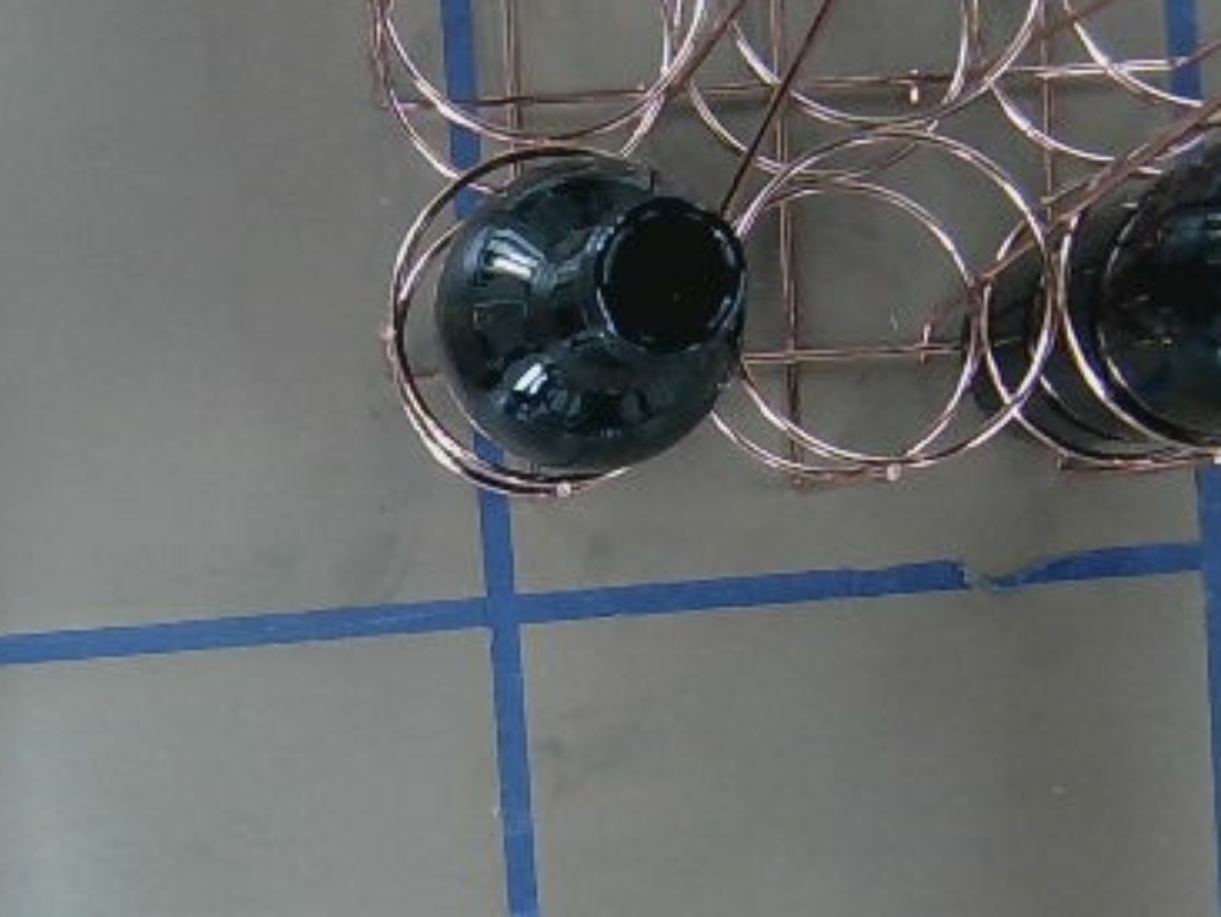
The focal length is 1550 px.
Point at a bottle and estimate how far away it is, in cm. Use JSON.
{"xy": [588, 285], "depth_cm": 26.3}
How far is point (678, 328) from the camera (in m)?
0.261
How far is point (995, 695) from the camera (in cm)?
51.9
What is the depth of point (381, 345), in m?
0.515
